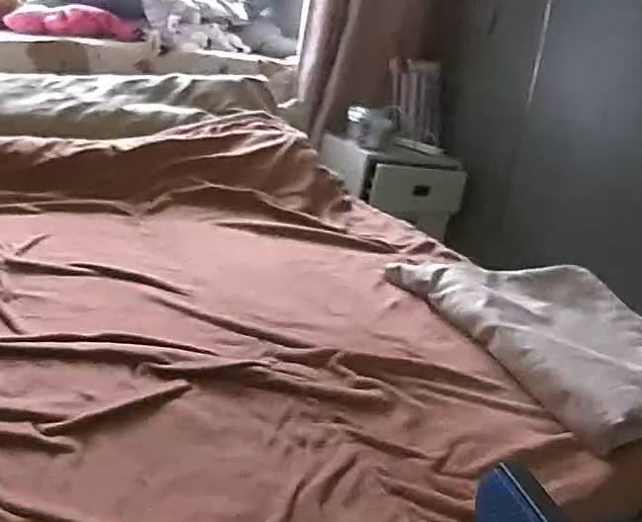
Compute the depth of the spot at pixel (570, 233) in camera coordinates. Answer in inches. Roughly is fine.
69 in.
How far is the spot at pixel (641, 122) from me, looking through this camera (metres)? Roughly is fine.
1.53 m.
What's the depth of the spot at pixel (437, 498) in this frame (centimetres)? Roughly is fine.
46 cm.
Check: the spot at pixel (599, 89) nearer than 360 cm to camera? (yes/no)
Yes.
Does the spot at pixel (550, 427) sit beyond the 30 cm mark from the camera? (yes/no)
Yes.
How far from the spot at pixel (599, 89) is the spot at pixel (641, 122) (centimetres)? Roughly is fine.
18 cm.
